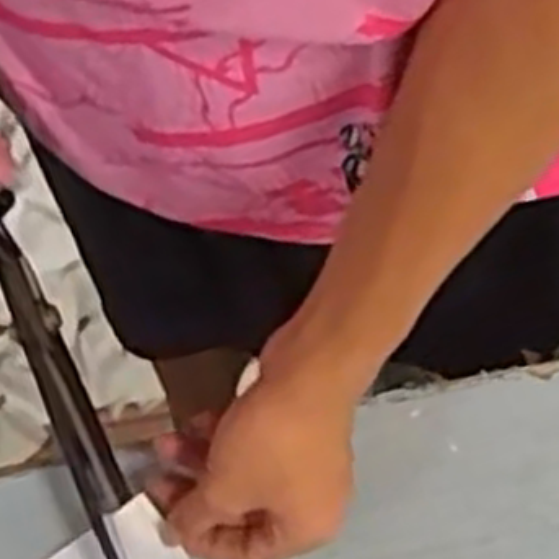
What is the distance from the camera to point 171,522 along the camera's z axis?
1.852 feet

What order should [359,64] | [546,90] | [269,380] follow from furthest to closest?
[269,380] → [359,64] → [546,90]

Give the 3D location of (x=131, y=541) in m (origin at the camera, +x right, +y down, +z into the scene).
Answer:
(-0.069, 0.122, 0.570)

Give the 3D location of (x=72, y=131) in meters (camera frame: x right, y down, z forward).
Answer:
(-0.099, -0.072, 0.576)

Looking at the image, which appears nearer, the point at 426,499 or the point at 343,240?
the point at 343,240

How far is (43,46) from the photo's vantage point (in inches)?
20.59

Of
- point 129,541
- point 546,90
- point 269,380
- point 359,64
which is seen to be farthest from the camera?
point 129,541

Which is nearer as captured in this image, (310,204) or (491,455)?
(310,204)

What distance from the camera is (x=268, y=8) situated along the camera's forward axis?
0.36m

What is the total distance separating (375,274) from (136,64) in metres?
0.13

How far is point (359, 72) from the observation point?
0.44 meters

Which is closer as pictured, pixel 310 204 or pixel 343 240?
pixel 343 240

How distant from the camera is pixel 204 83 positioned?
1.521 ft

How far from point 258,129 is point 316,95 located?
0.04 m

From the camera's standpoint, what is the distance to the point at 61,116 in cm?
57.1

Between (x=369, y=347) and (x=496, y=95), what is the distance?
4.88 inches

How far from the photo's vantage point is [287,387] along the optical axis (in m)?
0.49

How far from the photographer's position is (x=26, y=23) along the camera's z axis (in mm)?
511

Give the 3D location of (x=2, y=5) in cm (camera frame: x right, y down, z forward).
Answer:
(-12.0, -11.9, 51.8)

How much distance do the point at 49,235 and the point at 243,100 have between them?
935 mm

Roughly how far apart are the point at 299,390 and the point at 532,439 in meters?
0.16

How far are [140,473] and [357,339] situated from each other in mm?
174

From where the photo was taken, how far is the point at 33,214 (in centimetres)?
136.1
